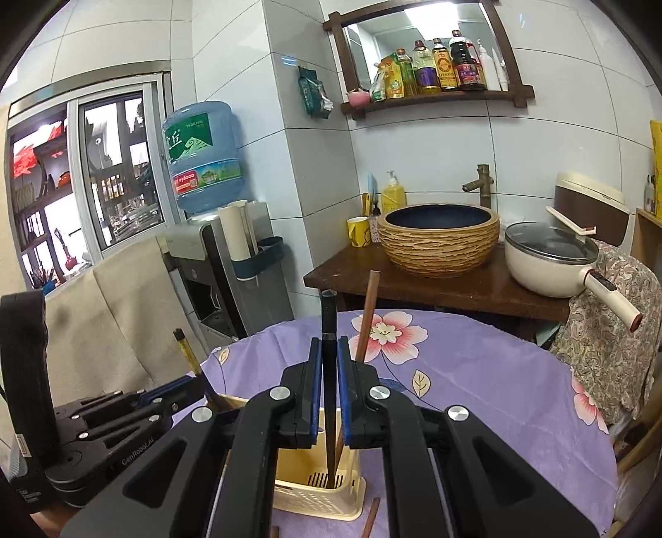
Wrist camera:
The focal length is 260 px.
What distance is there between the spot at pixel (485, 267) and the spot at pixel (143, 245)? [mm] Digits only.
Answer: 1200
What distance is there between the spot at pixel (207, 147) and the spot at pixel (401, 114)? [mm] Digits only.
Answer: 733
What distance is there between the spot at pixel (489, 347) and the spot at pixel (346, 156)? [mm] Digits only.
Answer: 899
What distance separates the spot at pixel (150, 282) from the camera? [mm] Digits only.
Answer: 829
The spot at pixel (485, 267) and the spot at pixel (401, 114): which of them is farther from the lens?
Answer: spot at pixel (401, 114)
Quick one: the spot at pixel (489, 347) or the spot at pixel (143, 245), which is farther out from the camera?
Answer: spot at pixel (143, 245)
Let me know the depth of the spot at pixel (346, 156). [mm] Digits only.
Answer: 975
